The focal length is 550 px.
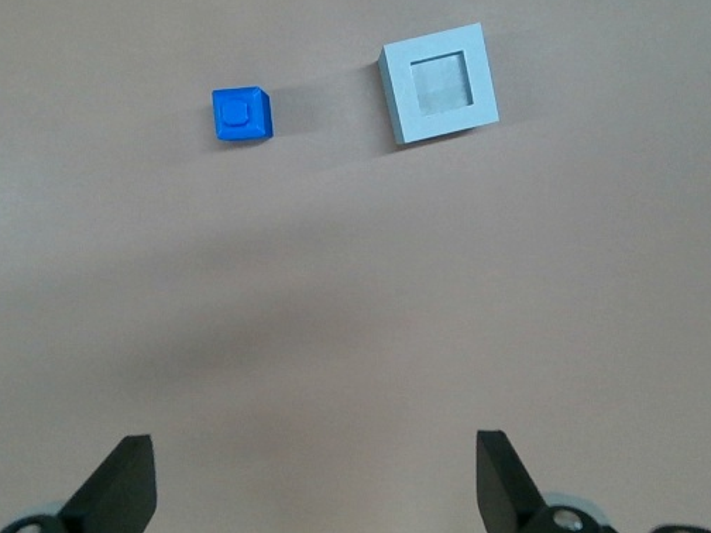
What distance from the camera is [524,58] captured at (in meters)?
0.56

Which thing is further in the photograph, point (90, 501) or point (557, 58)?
point (557, 58)

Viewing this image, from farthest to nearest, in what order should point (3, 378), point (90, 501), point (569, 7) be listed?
point (3, 378) → point (569, 7) → point (90, 501)

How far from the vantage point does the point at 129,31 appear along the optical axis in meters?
0.55

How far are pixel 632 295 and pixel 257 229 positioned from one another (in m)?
0.43

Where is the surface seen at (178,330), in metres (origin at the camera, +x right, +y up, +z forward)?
(-0.198, -0.071, 0.611)

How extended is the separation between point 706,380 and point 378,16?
22.01 inches

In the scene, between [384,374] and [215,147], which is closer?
[215,147]

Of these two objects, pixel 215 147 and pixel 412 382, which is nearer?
pixel 215 147

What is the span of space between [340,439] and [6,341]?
0.39 meters

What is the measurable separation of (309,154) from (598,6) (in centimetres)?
34.1

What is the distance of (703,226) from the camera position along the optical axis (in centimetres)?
60.4

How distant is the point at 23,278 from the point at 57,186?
110 mm

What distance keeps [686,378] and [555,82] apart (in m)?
0.38

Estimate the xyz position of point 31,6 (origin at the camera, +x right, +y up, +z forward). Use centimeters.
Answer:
(-33.1, 26.6, 53.8)

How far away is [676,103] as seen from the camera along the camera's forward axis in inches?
22.71

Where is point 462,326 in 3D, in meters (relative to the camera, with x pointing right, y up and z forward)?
(0.120, -0.067, 0.617)

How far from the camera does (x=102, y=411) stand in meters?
0.63

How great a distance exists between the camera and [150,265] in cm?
59.6

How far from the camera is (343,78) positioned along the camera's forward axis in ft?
1.84

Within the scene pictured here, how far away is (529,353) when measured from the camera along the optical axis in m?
0.62

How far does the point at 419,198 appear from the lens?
590 millimetres

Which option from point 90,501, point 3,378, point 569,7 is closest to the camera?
point 90,501
